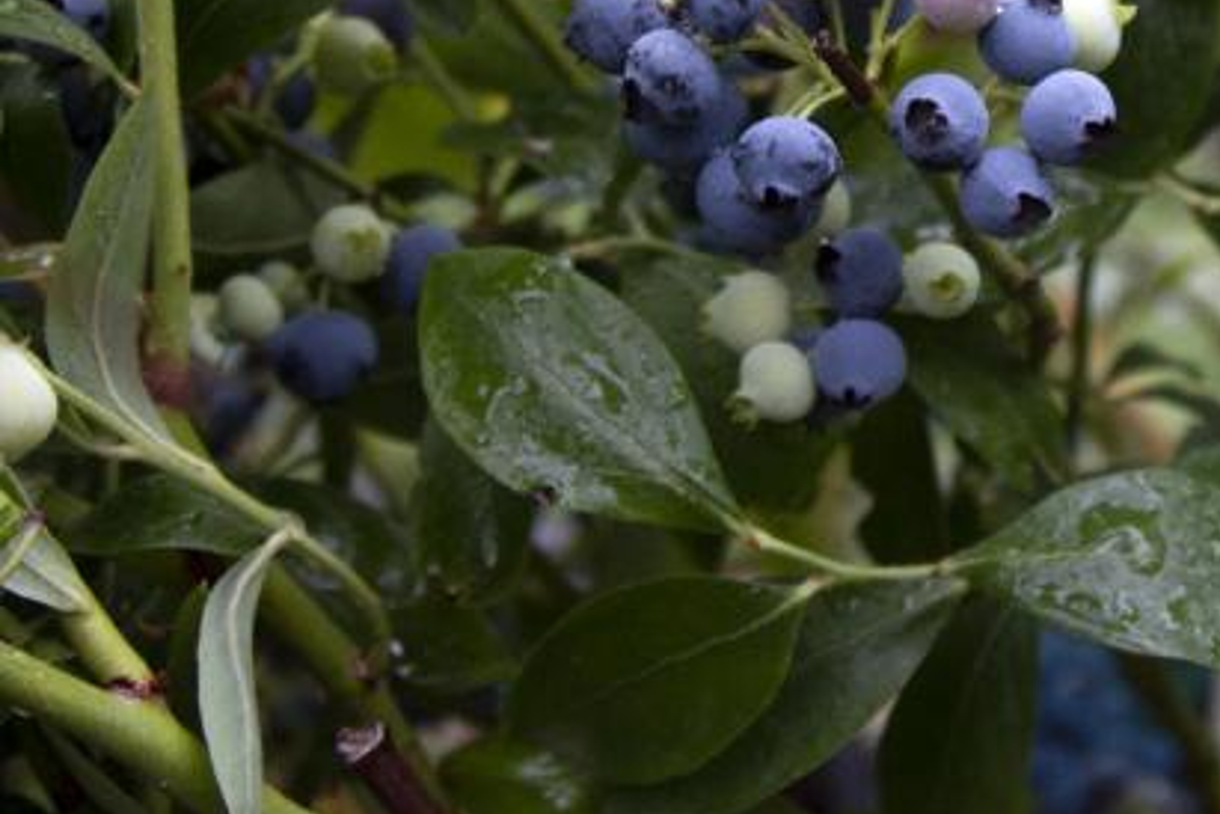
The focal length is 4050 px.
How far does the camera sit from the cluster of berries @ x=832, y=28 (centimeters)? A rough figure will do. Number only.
50
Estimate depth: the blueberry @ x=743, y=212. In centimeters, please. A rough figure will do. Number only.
50
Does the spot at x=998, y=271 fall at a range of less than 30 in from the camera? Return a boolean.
True
